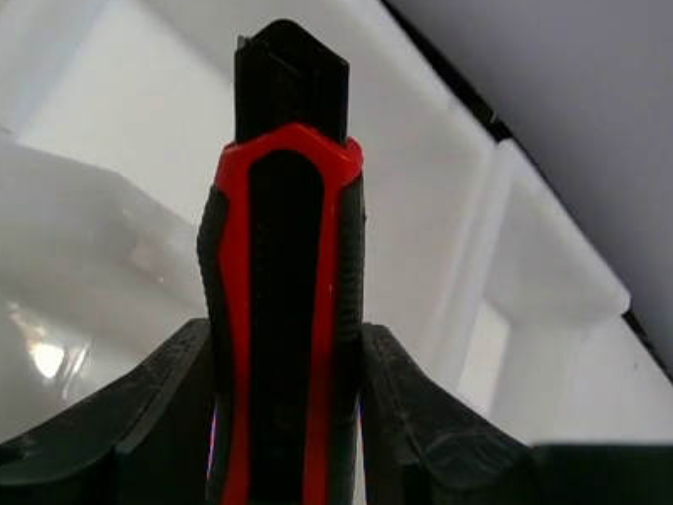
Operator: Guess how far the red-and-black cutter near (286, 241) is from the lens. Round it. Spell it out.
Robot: Twelve centimetres
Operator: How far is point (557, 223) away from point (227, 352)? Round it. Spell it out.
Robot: Twenty-two centimetres
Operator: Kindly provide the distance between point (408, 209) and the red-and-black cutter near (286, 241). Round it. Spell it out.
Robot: Seventeen centimetres
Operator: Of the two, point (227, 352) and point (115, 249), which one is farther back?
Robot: Point (115, 249)
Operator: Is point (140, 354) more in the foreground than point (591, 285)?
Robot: Yes
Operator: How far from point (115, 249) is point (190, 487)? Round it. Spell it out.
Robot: Seven centimetres
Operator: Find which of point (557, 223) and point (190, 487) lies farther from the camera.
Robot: Point (557, 223)
